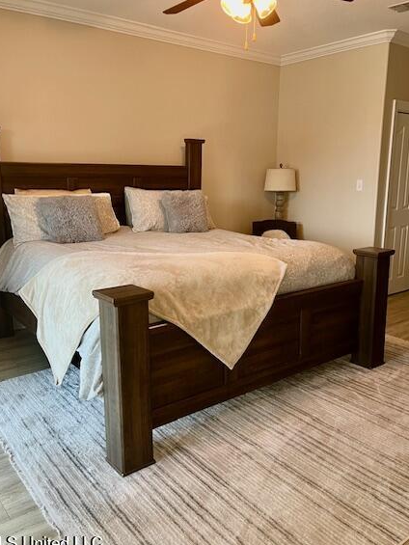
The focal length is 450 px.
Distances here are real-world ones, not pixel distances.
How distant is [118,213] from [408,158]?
10.2ft

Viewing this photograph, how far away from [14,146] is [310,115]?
318 centimetres

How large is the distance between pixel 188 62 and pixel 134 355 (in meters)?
3.59

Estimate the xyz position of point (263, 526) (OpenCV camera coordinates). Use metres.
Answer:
(0.23, 0.98, 1.75)

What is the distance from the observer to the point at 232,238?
356cm

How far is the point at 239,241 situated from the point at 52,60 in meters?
2.22

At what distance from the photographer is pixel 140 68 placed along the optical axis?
13.9ft

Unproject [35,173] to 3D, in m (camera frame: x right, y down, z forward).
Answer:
(-1.39, -0.82, 3.68)

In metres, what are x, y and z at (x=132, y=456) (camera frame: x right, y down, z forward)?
(-0.33, 0.83, 2.05)

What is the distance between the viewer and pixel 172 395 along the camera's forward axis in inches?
88.3

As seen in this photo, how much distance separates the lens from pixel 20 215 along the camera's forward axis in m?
3.35

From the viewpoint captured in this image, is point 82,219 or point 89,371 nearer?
point 89,371

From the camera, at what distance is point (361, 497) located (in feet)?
6.27

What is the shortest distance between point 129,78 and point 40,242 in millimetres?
1922

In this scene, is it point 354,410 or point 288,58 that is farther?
point 288,58

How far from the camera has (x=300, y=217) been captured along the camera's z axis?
5.37 m

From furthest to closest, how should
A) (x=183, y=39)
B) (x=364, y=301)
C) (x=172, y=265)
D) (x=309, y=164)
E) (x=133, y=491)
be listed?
(x=309, y=164)
(x=183, y=39)
(x=364, y=301)
(x=172, y=265)
(x=133, y=491)

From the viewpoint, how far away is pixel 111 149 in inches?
165

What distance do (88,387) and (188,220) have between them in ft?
6.94

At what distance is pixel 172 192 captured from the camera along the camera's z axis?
4.12 m

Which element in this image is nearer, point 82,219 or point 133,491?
point 133,491

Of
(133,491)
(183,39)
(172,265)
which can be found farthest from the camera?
(183,39)

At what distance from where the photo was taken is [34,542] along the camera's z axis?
1.70m
